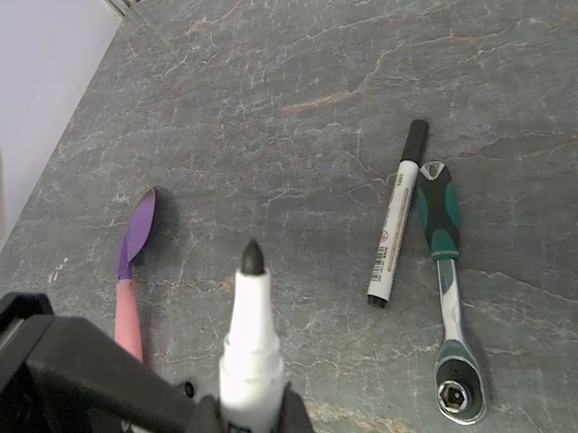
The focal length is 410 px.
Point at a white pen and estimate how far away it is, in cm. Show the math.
Position in the image: (249, 363)
Endpoints: (219, 402), (281, 402)
Span in pixels = 281 - 219 = 62 px
Actual span: about 1.3 cm
Depth = focal length * actual span / span in pixels = 410 * 1.3 / 62 = 8.6 cm
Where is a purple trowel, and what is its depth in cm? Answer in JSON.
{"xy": [143, 215], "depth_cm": 43.0}
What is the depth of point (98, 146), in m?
0.57
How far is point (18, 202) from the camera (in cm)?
62.9
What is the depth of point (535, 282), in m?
0.25
